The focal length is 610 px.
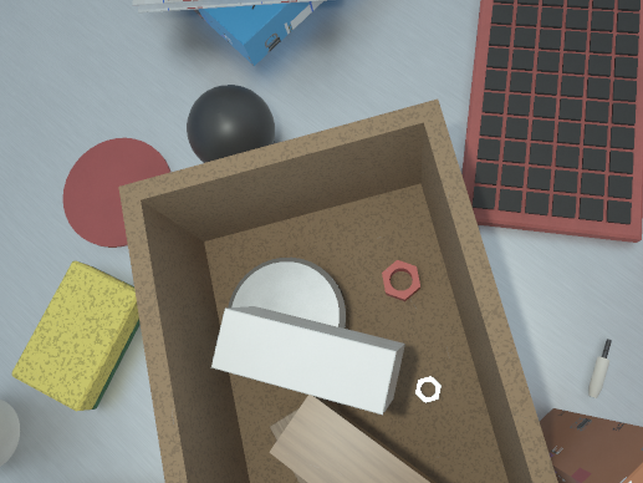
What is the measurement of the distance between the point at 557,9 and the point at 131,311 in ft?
1.315

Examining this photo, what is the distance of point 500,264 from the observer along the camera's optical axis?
1.483ft

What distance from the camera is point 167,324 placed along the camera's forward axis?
1.192 ft

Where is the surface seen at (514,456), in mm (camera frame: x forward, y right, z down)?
(352, 111, 123)

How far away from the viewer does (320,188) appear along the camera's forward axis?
0.428 metres

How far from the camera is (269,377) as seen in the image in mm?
362

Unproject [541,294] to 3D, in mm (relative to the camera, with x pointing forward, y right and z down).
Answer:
(443, 161, 39)

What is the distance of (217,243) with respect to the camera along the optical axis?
0.484 meters

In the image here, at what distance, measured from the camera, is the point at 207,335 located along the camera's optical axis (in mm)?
432

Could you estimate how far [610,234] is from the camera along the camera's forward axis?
433mm

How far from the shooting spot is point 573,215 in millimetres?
435

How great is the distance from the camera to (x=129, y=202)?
37.4 centimetres

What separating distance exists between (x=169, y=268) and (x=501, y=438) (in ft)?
0.778

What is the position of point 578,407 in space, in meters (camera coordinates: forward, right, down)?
(0.423, 0.179, 0.116)

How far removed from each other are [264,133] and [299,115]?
6.0 centimetres

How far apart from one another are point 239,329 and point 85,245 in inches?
7.95

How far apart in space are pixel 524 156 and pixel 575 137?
40mm

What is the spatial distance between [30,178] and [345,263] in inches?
10.95
